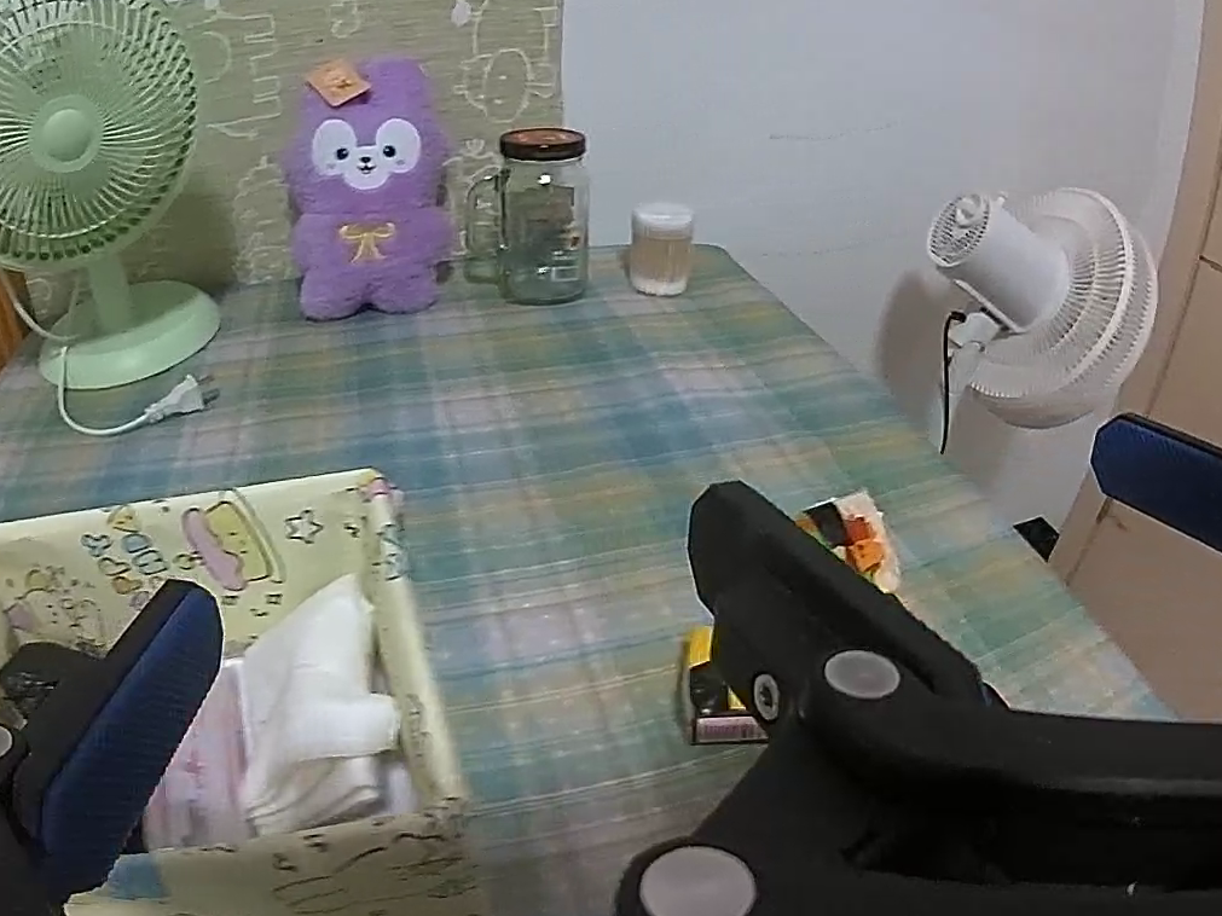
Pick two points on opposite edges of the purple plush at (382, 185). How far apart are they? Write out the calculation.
Real size ≈ 12.8 cm
Edge pixels: (291, 195), (441, 180)
Size in pixels = √((441 - 291)² + (195 - 180)²) = 151 px
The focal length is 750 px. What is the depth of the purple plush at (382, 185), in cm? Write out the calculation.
Depth = focal length × real size / size in pixels = 750 × 12.8 / 151 = 63.6 cm
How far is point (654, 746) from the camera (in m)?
0.276
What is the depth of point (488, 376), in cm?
53.5
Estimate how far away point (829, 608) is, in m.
0.074
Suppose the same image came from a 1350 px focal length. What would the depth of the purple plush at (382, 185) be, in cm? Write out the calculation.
Depth = focal length × real size / size in pixels = 1350 × 12.8 / 151 = 114.4 cm
